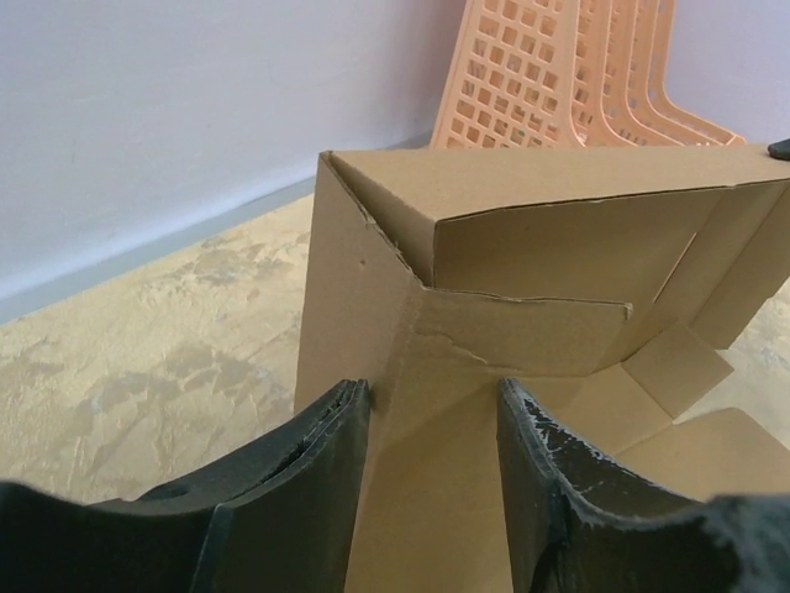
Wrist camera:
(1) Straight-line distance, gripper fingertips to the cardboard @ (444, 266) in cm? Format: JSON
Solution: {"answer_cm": 3.7}
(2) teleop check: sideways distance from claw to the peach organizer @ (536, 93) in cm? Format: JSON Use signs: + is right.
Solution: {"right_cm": 8.4}
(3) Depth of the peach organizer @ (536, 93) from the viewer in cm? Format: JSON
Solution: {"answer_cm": 51.7}
